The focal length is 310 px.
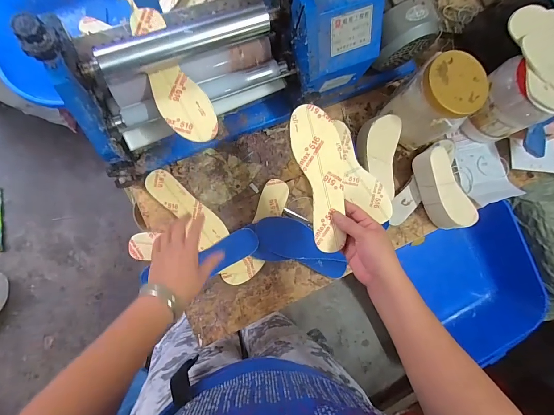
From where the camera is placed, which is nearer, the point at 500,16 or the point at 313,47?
the point at 313,47

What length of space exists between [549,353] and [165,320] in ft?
5.624

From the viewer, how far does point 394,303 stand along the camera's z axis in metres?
0.416

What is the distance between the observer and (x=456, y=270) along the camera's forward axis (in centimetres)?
134.4

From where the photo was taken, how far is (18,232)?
1212mm

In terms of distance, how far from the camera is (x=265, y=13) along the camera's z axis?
0.475 m

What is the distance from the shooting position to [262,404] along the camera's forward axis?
0.878 feet

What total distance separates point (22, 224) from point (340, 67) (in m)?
1.321

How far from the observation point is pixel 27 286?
3.857 ft

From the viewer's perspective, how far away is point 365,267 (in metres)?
0.443

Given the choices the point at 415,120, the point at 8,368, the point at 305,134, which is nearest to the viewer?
the point at 305,134

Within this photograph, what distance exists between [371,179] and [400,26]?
0.909ft

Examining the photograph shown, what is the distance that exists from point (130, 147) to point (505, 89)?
721 mm

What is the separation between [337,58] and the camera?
53.2cm

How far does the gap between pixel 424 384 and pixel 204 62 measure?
556mm

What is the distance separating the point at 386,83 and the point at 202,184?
0.483 metres

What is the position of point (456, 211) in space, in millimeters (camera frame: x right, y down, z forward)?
(374, 9, 646)

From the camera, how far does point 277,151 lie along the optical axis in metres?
0.665

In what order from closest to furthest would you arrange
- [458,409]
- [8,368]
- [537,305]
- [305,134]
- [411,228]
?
[458,409]
[305,134]
[411,228]
[8,368]
[537,305]

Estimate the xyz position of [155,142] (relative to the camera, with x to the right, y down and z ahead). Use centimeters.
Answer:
(-21.5, -11.5, 54.8)

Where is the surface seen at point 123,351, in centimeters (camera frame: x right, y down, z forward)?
(-18.6, 17.6, 37.7)

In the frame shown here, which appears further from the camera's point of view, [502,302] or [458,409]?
[502,302]

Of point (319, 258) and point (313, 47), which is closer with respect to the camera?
point (313, 47)
